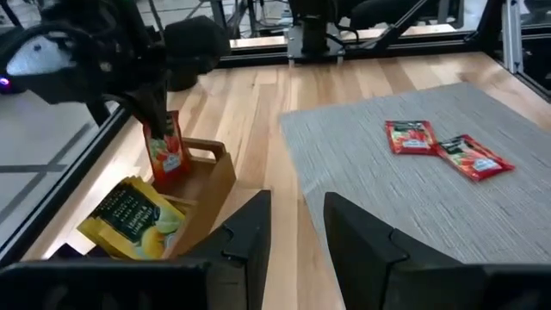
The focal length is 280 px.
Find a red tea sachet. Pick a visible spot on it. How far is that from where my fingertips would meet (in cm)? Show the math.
Where the fingertips would meet: at (303, 206), depth ≈ 11.0 cm
Red tea sachet: at (410, 133), depth ≈ 41.5 cm
Forward = object depth − fingertip depth = 41.5 − 11.0 = 30.5 cm
Right of the fingertips ≈ 18.7 cm
Down from the fingertips ≈ -5.5 cm
Total distance = √(forward² + right² + down²) = √(30.5² + 18.7² + (-5.5)²) = 36.2 cm
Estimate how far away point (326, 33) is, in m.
0.62
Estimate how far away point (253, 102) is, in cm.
53.5
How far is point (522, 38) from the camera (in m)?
0.58
